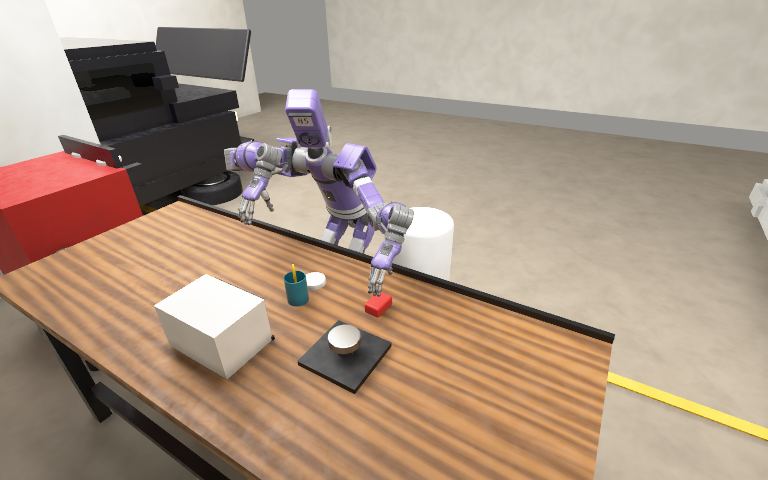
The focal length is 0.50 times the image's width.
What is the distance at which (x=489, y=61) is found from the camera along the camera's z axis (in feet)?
24.665

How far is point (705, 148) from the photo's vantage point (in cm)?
535.8

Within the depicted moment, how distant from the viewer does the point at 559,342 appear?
1.228m

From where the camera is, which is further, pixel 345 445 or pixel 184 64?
pixel 184 64

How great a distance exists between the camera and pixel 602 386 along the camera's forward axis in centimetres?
108.7

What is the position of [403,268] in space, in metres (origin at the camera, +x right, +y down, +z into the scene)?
(0.075, 0.110, 1.535)

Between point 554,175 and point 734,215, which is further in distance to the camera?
point 554,175

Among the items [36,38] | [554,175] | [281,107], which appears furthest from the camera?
[281,107]

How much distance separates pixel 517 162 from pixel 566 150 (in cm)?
89.6

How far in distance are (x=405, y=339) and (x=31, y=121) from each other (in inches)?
118.83

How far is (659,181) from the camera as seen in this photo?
4423mm

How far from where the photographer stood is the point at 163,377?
113.3 cm

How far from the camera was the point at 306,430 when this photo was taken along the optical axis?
987 mm

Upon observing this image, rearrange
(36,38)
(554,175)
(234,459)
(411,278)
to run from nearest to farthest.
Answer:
(234,459) → (411,278) → (36,38) → (554,175)

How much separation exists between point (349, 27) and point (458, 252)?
23.996ft

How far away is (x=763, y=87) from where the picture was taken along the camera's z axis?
5781 mm

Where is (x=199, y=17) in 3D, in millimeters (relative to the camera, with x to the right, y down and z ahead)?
(-2808, -3386, 6066)

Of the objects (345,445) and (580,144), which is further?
(580,144)

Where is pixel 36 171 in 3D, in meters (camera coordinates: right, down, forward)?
(-1.817, -0.358, 2.084)

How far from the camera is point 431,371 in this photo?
1.139 m

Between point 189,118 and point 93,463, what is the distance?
3.096m

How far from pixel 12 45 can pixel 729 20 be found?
26.600ft

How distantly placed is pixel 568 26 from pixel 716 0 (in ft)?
6.300
